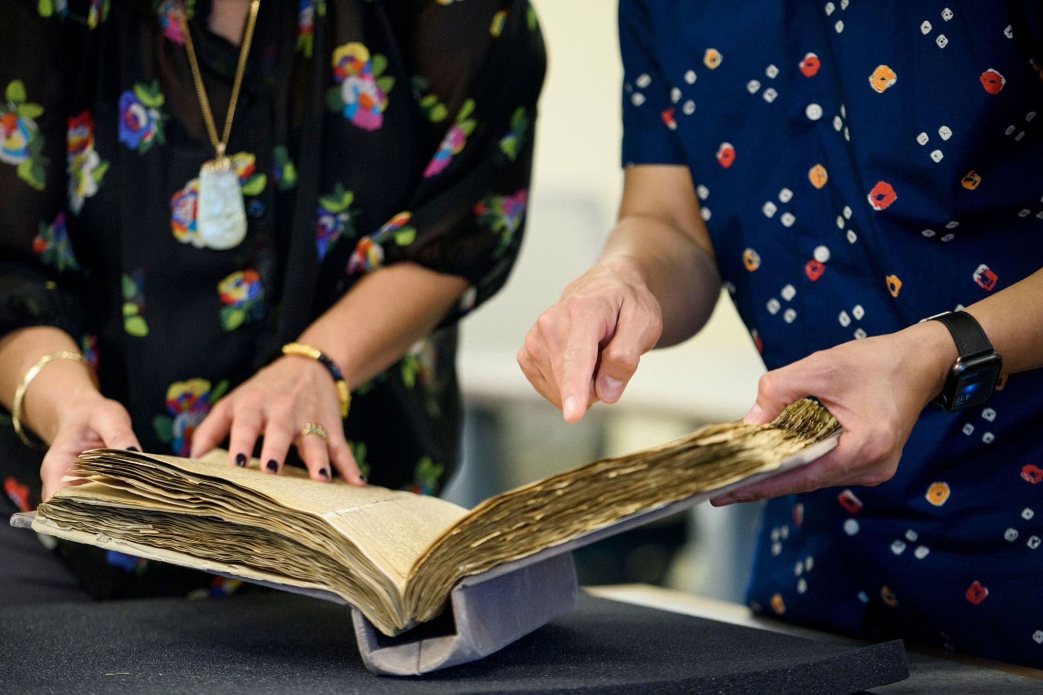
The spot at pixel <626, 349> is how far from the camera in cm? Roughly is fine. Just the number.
86
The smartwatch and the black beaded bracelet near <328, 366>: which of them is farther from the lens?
black beaded bracelet
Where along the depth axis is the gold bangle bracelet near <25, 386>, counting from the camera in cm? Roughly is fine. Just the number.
99
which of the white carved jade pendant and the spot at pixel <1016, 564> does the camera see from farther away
white carved jade pendant
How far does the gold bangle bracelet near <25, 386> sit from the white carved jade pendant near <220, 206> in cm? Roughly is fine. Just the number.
19
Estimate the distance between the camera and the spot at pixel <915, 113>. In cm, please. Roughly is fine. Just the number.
92
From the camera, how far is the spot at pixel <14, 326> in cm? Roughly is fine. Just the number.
101
